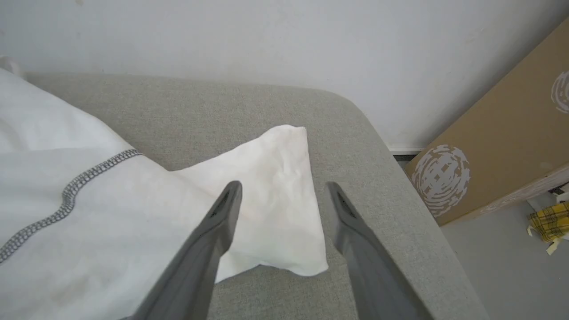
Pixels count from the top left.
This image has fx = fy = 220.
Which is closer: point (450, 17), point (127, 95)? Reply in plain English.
Pretty sure it's point (127, 95).
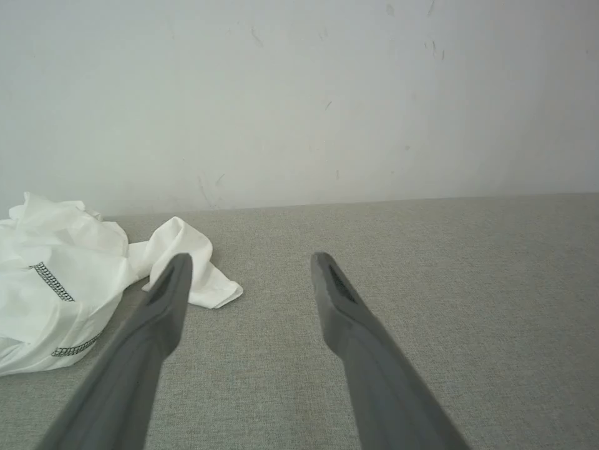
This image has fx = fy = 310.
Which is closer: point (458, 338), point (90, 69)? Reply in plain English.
Pretty sure it's point (458, 338).
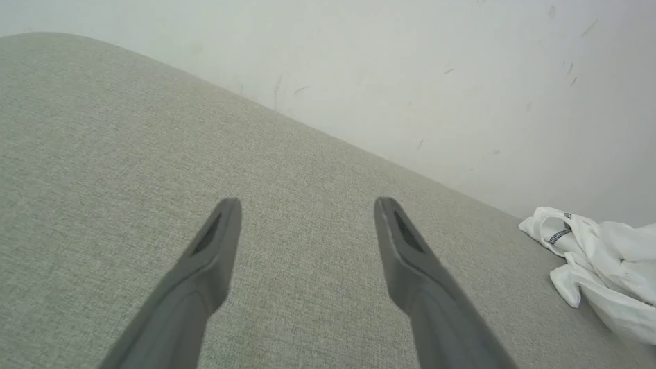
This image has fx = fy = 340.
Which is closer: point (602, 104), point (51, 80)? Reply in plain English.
Pretty sure it's point (51, 80).
